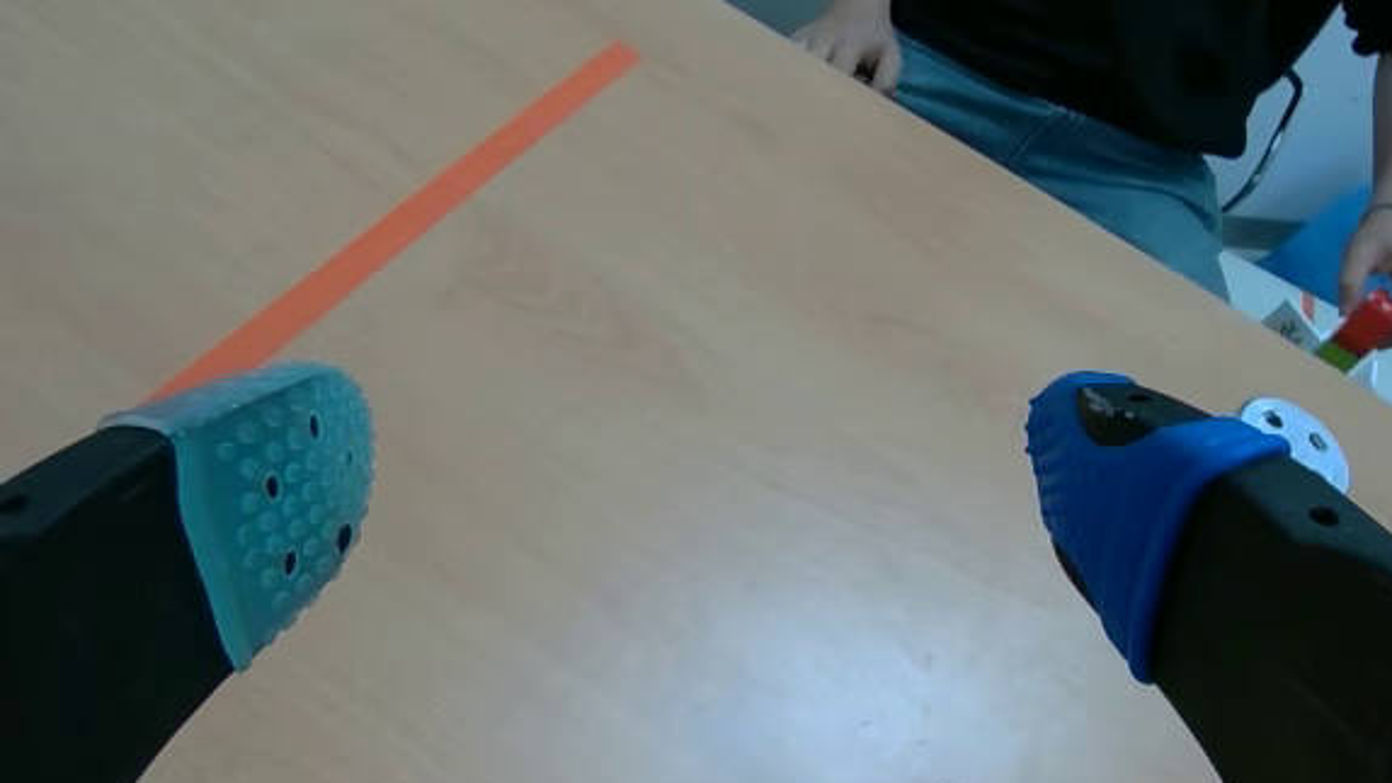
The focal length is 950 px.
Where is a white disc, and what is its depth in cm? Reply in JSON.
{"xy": [1313, 437], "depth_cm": 60.1}
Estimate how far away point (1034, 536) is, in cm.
47.9
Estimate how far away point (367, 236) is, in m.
0.453
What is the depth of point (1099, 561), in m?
0.108
